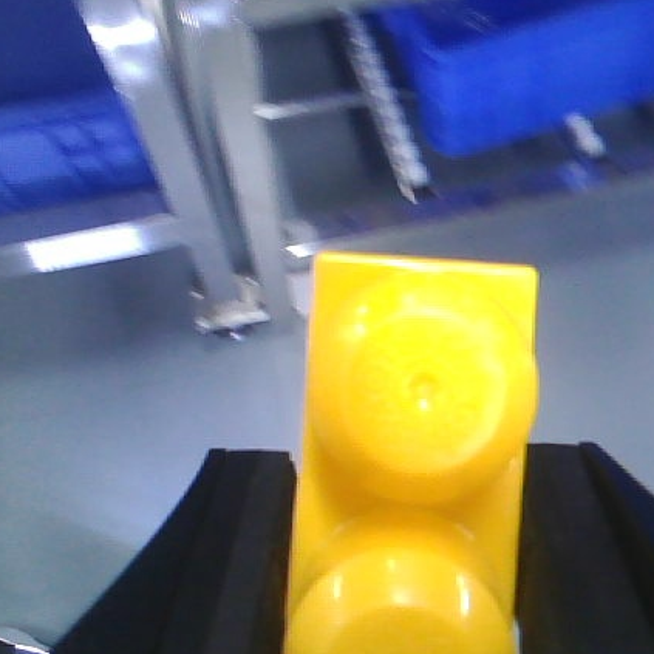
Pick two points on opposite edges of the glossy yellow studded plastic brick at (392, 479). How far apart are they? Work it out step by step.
Physical span ~ 3.0 cm
Endpoints: (301, 472), (521, 489)
Apparent span = sqrt((521 - 301)**2 + (489 - 472)**2) = 221 px
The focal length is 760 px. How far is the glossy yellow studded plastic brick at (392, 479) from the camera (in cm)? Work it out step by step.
Depth = focal length * physical span / apparent span = 760 * 3.0 / 221 = 10.3 cm
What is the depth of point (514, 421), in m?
0.099
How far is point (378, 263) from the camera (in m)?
0.107
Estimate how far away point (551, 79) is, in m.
0.959
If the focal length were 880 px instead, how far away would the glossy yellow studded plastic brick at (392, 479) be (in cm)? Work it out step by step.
Depth = focal length * physical span / apparent span = 880 * 3.0 / 221 = 11.9 cm
